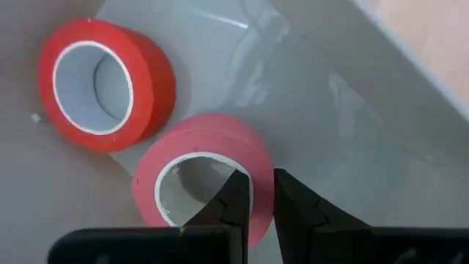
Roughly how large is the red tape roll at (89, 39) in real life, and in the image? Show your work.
Real size ≈ 6.6 cm
Opposite edges: (39, 67), (171, 109)
Size in the image = sqrt((171 - 39)^2 + (109 - 67)^2) = 139 px
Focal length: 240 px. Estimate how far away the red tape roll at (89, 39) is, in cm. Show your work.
Distance = focal length * real size / size in the image = 240 * 6.6 / 139 = 11.4 cm
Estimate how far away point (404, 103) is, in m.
0.114
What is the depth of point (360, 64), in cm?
11.4
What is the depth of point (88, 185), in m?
0.117
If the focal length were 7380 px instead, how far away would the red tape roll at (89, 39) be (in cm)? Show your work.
Distance = focal length * real size / size in the image = 7380 * 6.6 / 139 = 350.4 cm
